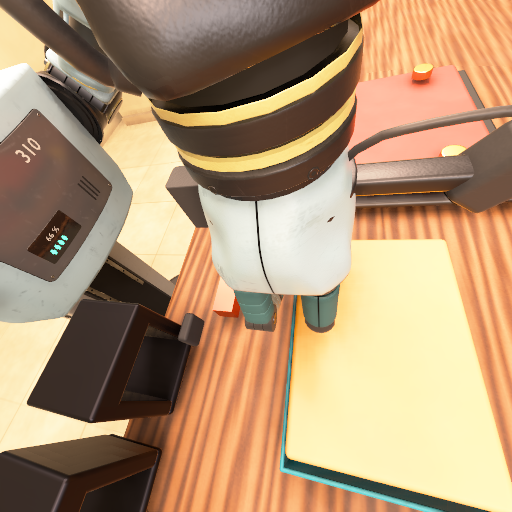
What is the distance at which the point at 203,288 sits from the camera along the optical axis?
292 millimetres

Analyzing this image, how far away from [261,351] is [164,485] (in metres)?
0.135

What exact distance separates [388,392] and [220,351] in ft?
0.507

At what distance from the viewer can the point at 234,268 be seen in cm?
9.3

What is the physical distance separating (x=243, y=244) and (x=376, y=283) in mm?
155

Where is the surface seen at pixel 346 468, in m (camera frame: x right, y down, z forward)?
(0.055, 0.129, 0.144)

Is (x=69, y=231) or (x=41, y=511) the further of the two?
(x=69, y=231)

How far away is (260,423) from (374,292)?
0.492ft

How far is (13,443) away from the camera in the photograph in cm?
112.1

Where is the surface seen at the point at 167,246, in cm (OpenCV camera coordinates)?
(-57.0, -6.1, 152.4)

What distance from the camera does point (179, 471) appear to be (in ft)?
0.669

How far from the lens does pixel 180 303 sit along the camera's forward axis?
0.948ft

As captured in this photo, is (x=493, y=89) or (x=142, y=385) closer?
(x=142, y=385)

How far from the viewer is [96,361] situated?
161mm

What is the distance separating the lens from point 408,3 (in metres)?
0.546

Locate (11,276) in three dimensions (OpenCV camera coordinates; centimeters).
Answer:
(-30.9, 2.6, 29.9)

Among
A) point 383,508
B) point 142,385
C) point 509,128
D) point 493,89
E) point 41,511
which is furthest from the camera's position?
point 493,89

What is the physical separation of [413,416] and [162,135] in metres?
2.683

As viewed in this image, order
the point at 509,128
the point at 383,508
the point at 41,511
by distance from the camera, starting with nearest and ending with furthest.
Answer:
the point at 509,128 → the point at 41,511 → the point at 383,508

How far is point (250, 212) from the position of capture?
78mm

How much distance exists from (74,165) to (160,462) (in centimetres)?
40.4

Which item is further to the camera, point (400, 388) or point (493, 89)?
point (493, 89)

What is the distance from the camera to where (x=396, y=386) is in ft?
0.518
